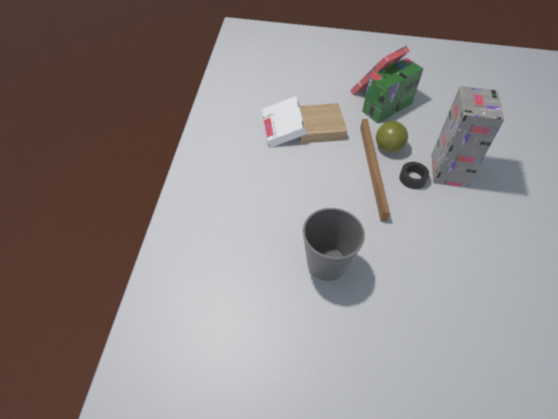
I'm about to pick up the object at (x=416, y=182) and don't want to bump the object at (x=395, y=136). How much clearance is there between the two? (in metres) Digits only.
0.029

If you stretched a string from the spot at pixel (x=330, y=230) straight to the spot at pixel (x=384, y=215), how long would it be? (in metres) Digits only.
0.107

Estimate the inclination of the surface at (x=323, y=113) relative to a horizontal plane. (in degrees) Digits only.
0

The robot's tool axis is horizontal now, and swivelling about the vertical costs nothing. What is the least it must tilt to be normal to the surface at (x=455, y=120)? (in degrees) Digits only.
0

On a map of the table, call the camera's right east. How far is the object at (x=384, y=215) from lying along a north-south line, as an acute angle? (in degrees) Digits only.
5

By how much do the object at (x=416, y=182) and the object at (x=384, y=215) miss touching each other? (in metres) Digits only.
0.039

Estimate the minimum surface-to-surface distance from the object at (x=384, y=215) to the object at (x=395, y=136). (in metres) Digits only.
0.006

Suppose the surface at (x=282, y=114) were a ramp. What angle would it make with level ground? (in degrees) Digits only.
22

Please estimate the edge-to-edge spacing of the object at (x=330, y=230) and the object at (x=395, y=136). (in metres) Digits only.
0.212

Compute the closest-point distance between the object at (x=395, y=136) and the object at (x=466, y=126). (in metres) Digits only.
0.049

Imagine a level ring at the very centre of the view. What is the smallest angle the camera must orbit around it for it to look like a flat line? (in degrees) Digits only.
52

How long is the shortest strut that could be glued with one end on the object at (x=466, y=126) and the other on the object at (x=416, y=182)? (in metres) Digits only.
0.011

